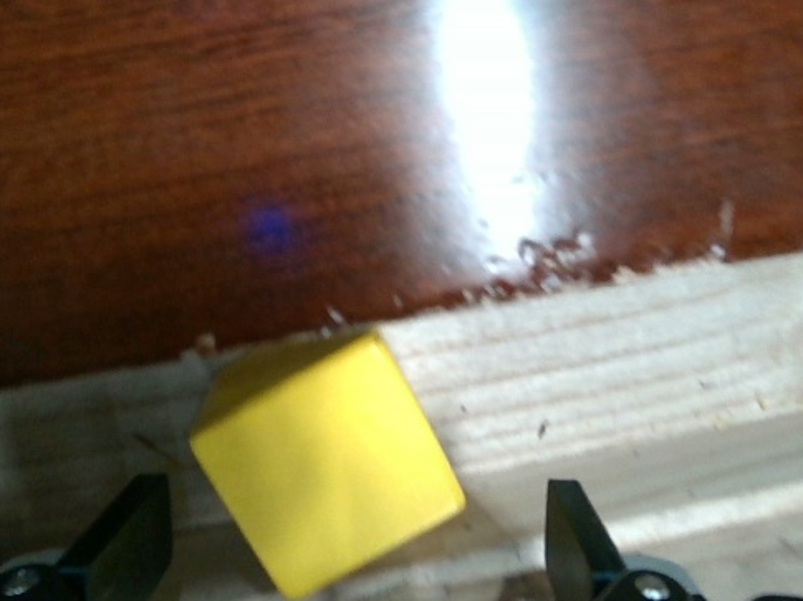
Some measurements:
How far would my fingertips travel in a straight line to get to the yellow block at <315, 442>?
From the fingertips, the distance to the yellow block at <315, 442> comes to 3.9 centimetres.
